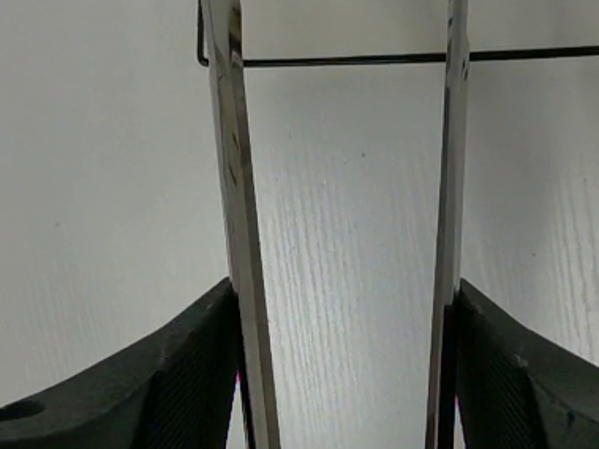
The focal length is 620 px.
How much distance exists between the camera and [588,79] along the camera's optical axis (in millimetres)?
216

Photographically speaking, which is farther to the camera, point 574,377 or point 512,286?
point 512,286

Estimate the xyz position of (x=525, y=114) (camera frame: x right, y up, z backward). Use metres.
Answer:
(0.085, 0.041, -0.225)

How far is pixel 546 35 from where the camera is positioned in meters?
0.216

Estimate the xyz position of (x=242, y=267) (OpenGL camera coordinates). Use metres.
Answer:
(-0.024, -0.018, -0.269)

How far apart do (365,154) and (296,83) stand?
41mm

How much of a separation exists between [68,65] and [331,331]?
17.0 centimetres

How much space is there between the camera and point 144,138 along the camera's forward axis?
0.282 m

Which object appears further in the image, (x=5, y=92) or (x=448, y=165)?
(x=5, y=92)

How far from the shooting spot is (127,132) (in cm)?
28.5

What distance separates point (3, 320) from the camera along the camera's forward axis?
1.070ft

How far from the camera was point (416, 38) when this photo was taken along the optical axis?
232 mm

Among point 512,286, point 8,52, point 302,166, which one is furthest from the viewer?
point 8,52

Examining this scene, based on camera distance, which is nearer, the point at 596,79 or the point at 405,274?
the point at 596,79

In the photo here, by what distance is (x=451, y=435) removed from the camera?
25.2cm

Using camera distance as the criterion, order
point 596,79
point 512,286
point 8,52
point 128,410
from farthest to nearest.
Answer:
1. point 8,52
2. point 512,286
3. point 596,79
4. point 128,410

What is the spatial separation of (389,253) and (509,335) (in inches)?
5.87

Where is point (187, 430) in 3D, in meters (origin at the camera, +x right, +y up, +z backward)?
(-0.018, -0.033, -0.102)

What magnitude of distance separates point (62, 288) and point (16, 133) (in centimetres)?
7.8

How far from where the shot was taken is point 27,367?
0.326 meters

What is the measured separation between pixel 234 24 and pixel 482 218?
129mm

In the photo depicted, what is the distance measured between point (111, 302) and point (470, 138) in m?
0.183

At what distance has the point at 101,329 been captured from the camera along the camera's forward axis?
30.6 centimetres
